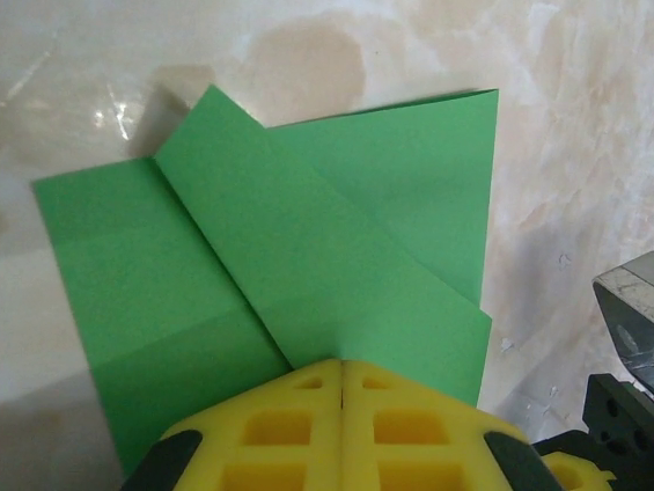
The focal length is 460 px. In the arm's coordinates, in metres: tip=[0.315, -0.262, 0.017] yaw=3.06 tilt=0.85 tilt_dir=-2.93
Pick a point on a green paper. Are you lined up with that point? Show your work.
Green paper: at (335, 288)
Going straight down, the gripper lands at: (332, 377)
Gap right in the picture ≈ -0.002 m
Gap up in the picture ≈ 0.022 m
Picture right, in the arm's axes = (cos(yaw), sin(yaw)) = (cos(3.06), sin(3.06)) = (-0.997, 0.082)
Picture up, in the arm's axes = (-sin(yaw), cos(yaw)) = (-0.082, -0.997)
Move = gap right × picture right + gap up × picture up = -0.002 × (-0.997, 0.082) + 0.022 × (-0.082, -0.997) = (0.000, -0.022) m
Target = tip + move = (0.315, -0.262) + (0.000, -0.022) = (0.315, -0.284) m
Distance to move = √(0.000² + (-0.022)²) = 0.022 m
Lined up (within 0.02 m)? 0.022 ≥ 0.02, so no
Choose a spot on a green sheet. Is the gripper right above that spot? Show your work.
Green sheet: at (175, 339)
Going straight down, the gripper lands at: (332, 377)
Gap right in the picture ≈ -0.033 m
Gap up in the picture ≈ 0.022 m
Picture right, in the arm's axes = (cos(yaw), sin(yaw)) = (cos(3.06), sin(3.06)) = (-0.997, 0.082)
Picture up, in the arm's axes = (-sin(yaw), cos(yaw)) = (-0.082, -0.997)
Move = gap right × picture right + gap up × picture up = -0.033 × (-0.997, 0.082) + 0.022 × (-0.082, -0.997) = (0.031, -0.025) m
Target = tip + move = (0.315, -0.262) + (0.031, -0.025) = (0.346, -0.287) m
Distance to move = √(0.031² + (-0.025)²) = 0.040 m
Lined up (within 0.02 m)? 0.040 ≥ 0.02, so no
